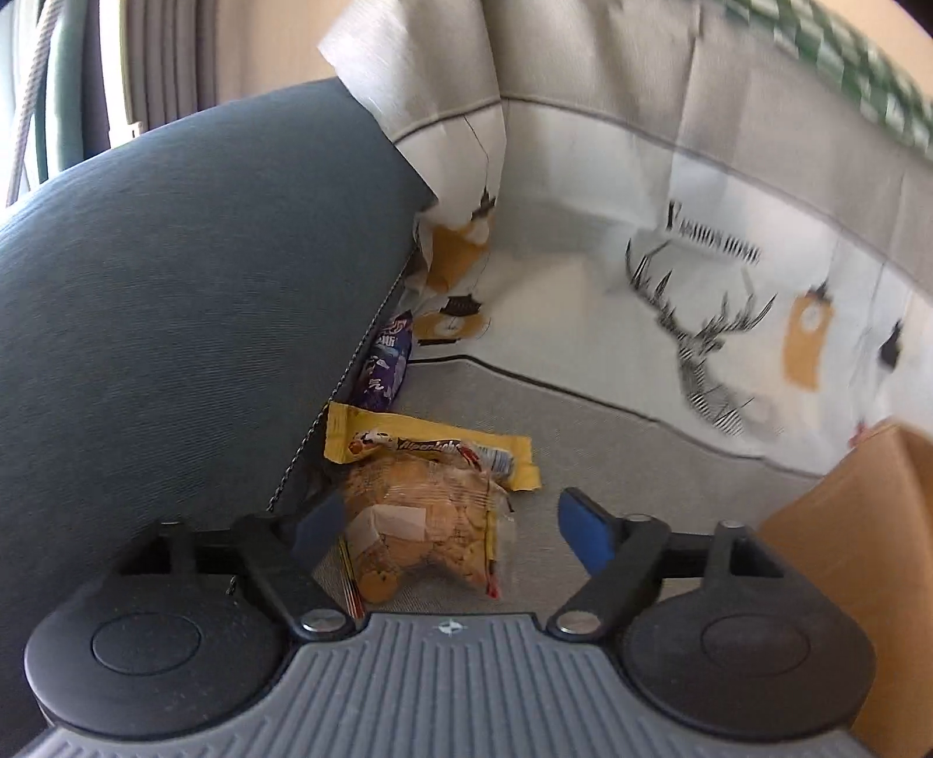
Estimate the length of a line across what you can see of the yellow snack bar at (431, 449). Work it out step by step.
Real size ≈ 12.2 cm
Edges: (326, 430), (537, 468)
Size in the image = √((537 − 326)² + (468 − 430)²) = 214 px
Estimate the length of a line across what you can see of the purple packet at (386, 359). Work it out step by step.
Real size ≈ 2.7 cm
Edges: (369, 353), (406, 368)
Size in the image = √((406 − 369)² + (368 − 353)²) = 40 px
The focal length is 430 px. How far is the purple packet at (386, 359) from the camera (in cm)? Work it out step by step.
Depth = focal length × real size ÷ size in the image = 430 × 2.7 ÷ 40 = 29.0 cm
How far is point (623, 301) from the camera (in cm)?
39.3
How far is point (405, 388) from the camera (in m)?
0.291
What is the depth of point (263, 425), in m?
0.162
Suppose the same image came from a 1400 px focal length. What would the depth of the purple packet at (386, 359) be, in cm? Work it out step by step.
Depth = focal length × real size ÷ size in the image = 1400 × 2.7 ÷ 40 = 94.5 cm
